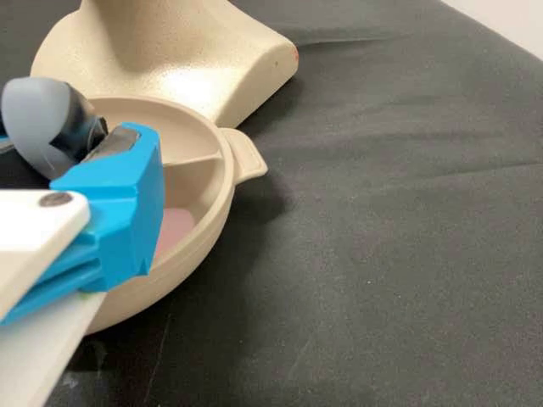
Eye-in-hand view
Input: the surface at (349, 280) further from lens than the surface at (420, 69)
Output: No
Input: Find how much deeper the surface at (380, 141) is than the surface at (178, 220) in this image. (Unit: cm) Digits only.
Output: 7.2
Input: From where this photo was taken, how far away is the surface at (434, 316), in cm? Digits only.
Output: 18.4
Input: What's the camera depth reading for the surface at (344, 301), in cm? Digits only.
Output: 19.1
